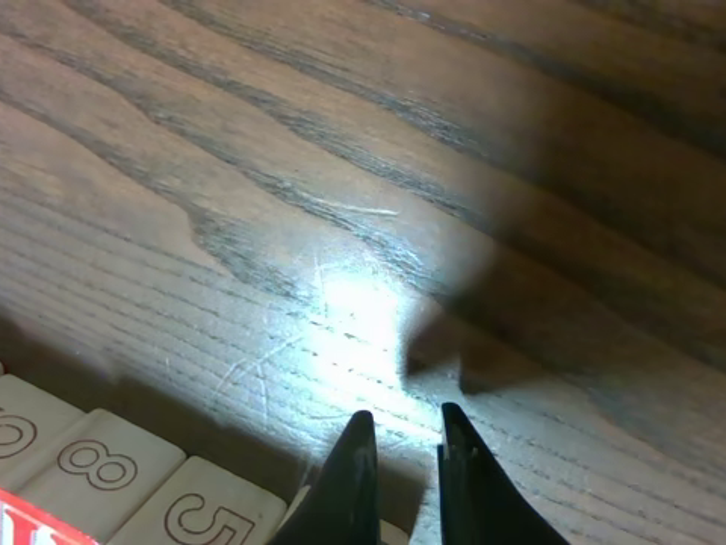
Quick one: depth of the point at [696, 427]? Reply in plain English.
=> In this image, the depth of the point at [696, 427] is roughly 9.1 centimetres.
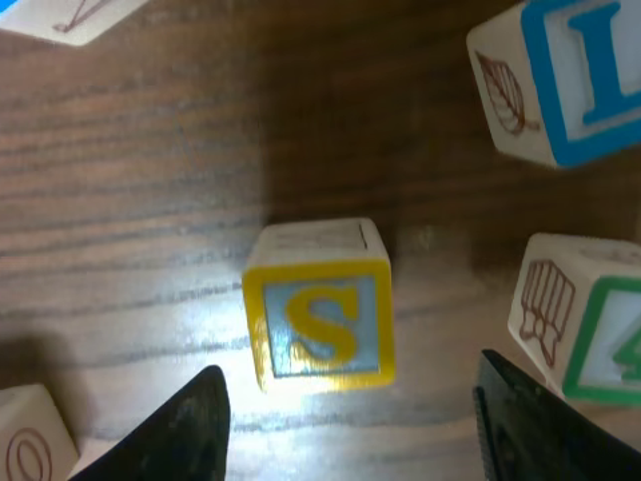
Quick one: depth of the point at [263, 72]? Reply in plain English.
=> In this image, the depth of the point at [263, 72] is roughly 10.4 centimetres.
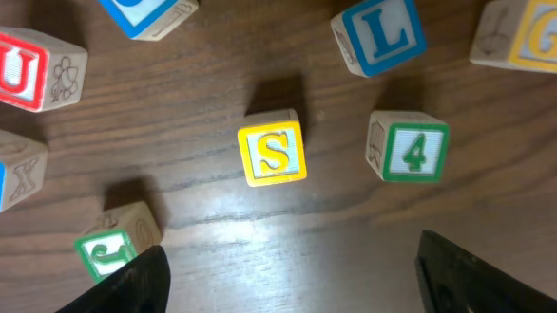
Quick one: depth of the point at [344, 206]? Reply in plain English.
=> In this image, the depth of the point at [344, 206] is roughly 19.2 centimetres.
